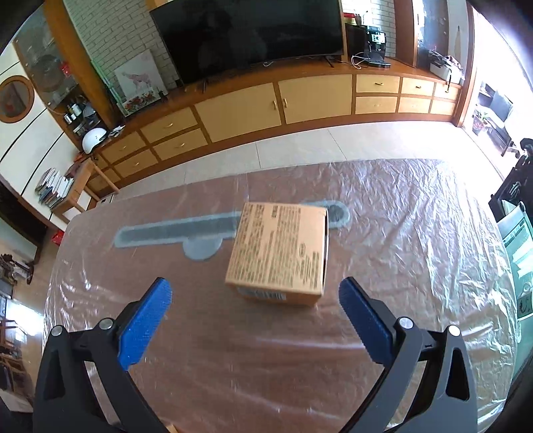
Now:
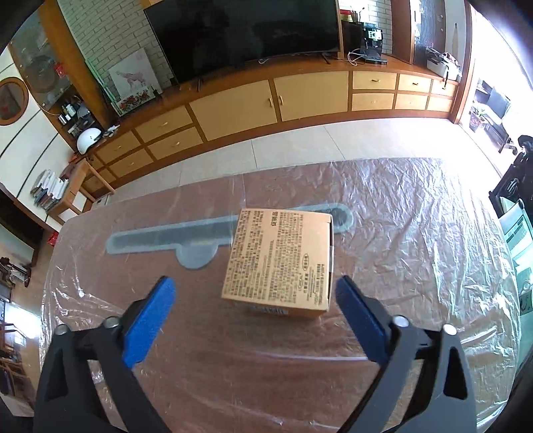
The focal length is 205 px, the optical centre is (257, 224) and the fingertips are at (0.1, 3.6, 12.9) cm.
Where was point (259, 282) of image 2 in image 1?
[259, 268]
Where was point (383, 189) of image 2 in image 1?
[379, 188]
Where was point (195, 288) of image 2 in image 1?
[200, 278]
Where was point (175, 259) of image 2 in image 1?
[182, 252]
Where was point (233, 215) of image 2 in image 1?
[236, 211]
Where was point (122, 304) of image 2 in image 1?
[127, 296]
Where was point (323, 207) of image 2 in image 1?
[321, 204]
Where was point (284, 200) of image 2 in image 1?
[285, 198]
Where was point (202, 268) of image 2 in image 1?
[207, 260]
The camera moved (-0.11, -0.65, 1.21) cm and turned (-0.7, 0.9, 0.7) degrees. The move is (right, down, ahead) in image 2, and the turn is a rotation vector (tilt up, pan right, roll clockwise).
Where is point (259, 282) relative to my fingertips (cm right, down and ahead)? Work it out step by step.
In image 1: (259, 268)
Lens distortion: small
Without the rotation = (259, 268) rotated by (0.7, -0.9, -0.7) degrees = (256, 265)
Parallax in y = 265 - 282 = -17 px
Pixels from centre = 265 - 224 = 41 px
Depth = (focal length * move down - pixels from centre * move ahead) / parallax = (205 * (-0.65) - 41 * 1.21) / (-17) = (-133.25 - 49.61) / (-17) = -182.86 / (-17) = 10.8 cm
Right of the camera = (x - centre x) * depth / focal length = (259 - 257) * 10.8 / 205 = 0.1 cm
Down from the camera = (y - centre y) * depth / focal length = (282 - 224) * 10.8 / 205 = 3.1 cm
Offset = (right, down, depth) - fingertips = (0.1, 3.1, 10.8) - (0.1, 3.6, 12.9) = (0.0, -0.5, -2.1) cm
If I closed now, would that point be between the fingertips? maybe
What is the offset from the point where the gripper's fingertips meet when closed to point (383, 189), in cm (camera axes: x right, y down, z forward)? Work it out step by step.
In image 1: (379, 188)
Lens distortion: too large to triangulate
Estimated depth ≈ 16.5 cm
Right of the camera ≈ 11.9 cm
Down from the camera ≈ -3.3 cm
Offset = (right, down, depth) - fingertips = (11.9, -3.3, 16.5) - (0.1, 3.6, 12.9) = (11.8, -6.9, 3.6) cm
If I closed now, would that point be between the fingertips? no
